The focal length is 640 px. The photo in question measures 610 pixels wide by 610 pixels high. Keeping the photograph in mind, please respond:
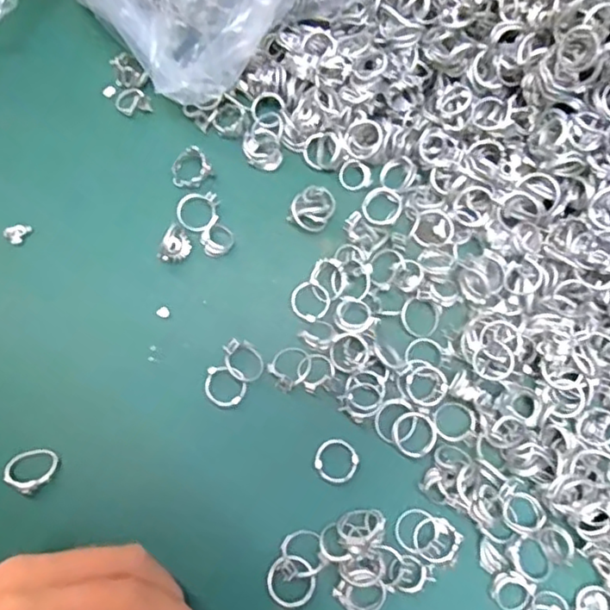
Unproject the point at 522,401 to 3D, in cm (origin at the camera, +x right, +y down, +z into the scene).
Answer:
(11.2, 4.9, 32.9)

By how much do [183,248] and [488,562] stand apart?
0.719 ft

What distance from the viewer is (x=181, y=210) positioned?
35.3cm

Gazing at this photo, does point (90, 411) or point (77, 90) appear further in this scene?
point (77, 90)

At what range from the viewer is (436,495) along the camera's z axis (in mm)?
309

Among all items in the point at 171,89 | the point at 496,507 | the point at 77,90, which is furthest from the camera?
the point at 77,90

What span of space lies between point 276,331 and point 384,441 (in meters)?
0.079

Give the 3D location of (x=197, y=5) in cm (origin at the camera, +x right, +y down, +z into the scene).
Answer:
(-6.4, -17.9, 38.3)

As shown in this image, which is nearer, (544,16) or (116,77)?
(544,16)

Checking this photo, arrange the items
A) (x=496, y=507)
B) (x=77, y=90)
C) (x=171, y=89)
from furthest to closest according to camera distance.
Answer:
(x=77, y=90) → (x=171, y=89) → (x=496, y=507)

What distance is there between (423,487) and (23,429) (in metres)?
0.197

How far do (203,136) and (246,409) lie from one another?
0.536ft

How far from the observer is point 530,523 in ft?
1.015

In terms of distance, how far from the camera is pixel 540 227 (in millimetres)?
337

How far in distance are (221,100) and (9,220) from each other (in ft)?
0.450

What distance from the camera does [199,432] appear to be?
317 mm

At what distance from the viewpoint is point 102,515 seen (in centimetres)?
30.3

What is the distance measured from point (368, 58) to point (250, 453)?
0.231 m

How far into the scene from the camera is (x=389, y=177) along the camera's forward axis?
1.239ft

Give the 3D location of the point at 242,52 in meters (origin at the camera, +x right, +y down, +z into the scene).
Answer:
(-0.035, -0.142, 0.359)

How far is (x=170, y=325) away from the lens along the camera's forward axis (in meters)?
0.336

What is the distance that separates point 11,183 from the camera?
35.6cm

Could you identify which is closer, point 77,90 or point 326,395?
point 326,395
